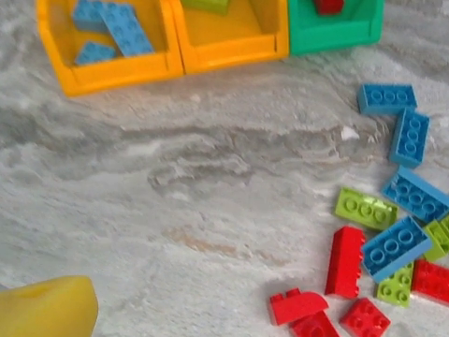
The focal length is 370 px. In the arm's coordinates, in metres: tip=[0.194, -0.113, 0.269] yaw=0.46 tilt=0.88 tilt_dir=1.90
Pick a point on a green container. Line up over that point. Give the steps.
Green container: pixel (338, 28)
Going straight down, the gripper lands at: (232, 317)
Gap right in the picture ≈ 0.107 m
Gap up in the picture ≈ 0.309 m
Picture right, in the arm's axes = (cos(yaw), sin(yaw)) = (cos(0.46), sin(0.46)) = (0.896, 0.444)
Picture up, in the arm's axes = (-sin(yaw), cos(yaw)) = (-0.444, 0.896)
Move = gap right × picture right + gap up × picture up = 0.107 × (0.896, 0.444) + 0.309 × (-0.444, 0.896) = (-0.041, 0.324) m
New position = tip + move = (0.194, -0.113) + (-0.041, 0.324) = (0.153, 0.211) m
Distance to move = √((-0.041)² + 0.324²) = 0.327 m
Lined up before the move (within 0.02 m)? 0.327 ≥ 0.02, so no
